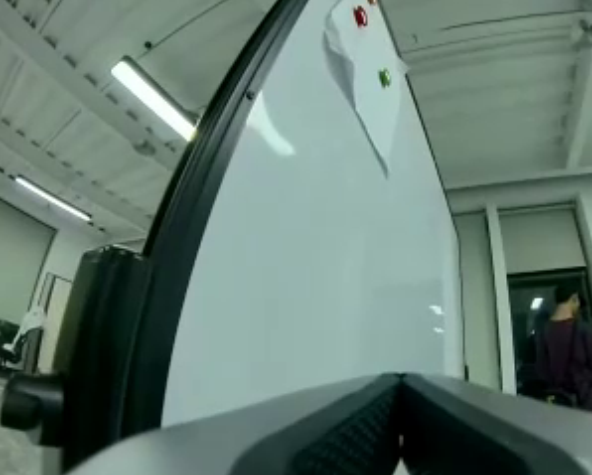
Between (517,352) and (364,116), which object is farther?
(517,352)

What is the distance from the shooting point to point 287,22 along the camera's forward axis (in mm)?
202

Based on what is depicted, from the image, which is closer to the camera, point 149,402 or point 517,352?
point 149,402

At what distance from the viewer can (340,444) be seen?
7.3 cm

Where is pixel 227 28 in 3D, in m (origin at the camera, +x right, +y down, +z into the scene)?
(-0.495, -1.254, 1.708)

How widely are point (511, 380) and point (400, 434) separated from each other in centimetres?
229.1

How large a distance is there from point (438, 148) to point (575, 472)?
8.242 ft

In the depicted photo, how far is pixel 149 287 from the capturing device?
0.117 m

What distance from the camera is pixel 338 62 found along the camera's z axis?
275 mm

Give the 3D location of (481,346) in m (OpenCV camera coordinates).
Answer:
(1.334, 0.854, 1.868)

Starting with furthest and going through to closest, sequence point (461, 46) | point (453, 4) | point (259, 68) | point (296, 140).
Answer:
1. point (461, 46)
2. point (453, 4)
3. point (296, 140)
4. point (259, 68)

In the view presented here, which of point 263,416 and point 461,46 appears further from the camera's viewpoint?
point 461,46

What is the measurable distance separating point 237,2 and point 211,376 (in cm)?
200.6

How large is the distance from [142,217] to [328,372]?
4.810 m

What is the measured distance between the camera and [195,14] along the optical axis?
5.432 ft

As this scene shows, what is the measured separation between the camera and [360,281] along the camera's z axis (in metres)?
0.275

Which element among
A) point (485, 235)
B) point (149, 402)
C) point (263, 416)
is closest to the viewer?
point (263, 416)

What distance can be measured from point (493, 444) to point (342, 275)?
0.198 m

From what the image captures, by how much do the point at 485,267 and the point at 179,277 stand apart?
2536 mm

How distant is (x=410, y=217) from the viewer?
460 millimetres

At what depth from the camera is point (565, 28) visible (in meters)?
1.007

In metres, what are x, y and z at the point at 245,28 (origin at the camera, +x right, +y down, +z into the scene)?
(-0.381, -1.247, 1.689)

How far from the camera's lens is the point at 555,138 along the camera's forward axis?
1678mm
